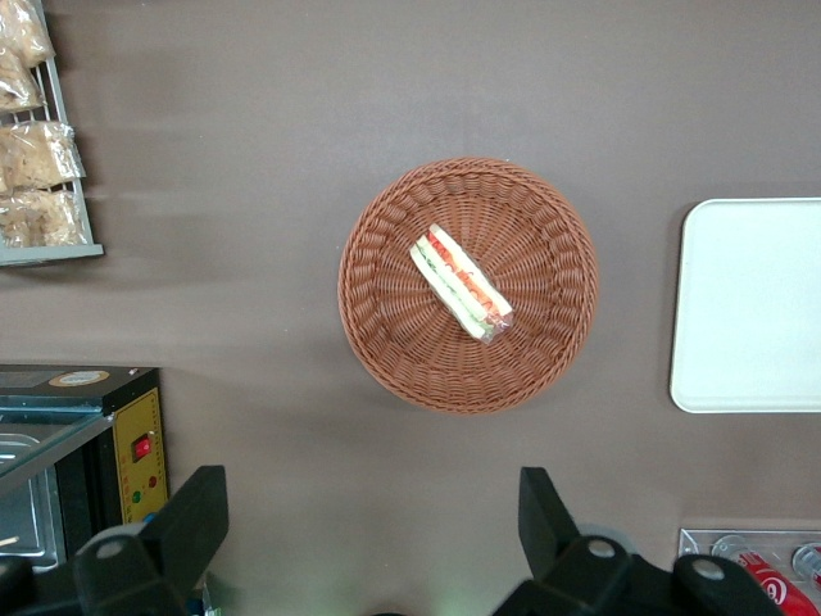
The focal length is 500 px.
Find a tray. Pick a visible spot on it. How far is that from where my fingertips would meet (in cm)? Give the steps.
Where the fingertips would meet: pixel (377, 474), depth: about 16.3 cm
Tray: pixel (748, 324), depth: about 61.3 cm
Forward = object depth - fingertip depth = 61.3 - 16.3 = 45.0 cm
Right of the fingertips: about 42.7 cm
Down from the fingertips: about -4.1 cm
Distance = sqrt(forward^2 + right^2 + down^2) = sqrt(45.0^2 + 42.7^2 + (-4.1)^2) = 62.2 cm
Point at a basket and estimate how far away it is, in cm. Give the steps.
Position in the image: (520, 230)
Opposite edges: (339, 286), (597, 286)
Size in pixels = 597 - 339 = 258 px
Actual size: about 29.0 cm
Depth = focal length * actual size / size in pixels = 500 * 29.0 / 258 = 56.2 cm
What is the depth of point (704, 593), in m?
0.09
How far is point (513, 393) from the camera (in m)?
0.59
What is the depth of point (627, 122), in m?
0.58
